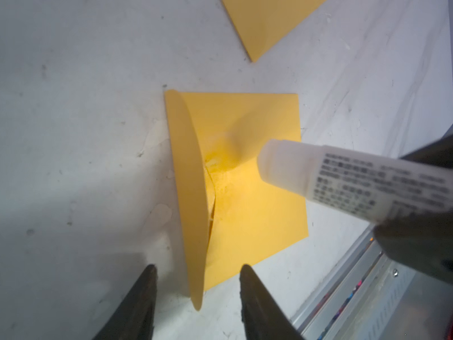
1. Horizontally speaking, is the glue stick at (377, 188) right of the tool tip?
Yes
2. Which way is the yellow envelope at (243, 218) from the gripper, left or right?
Right
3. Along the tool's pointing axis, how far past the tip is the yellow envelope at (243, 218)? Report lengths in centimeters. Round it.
4 cm
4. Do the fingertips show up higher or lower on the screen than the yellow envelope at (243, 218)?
Lower
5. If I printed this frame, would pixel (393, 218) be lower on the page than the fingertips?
No
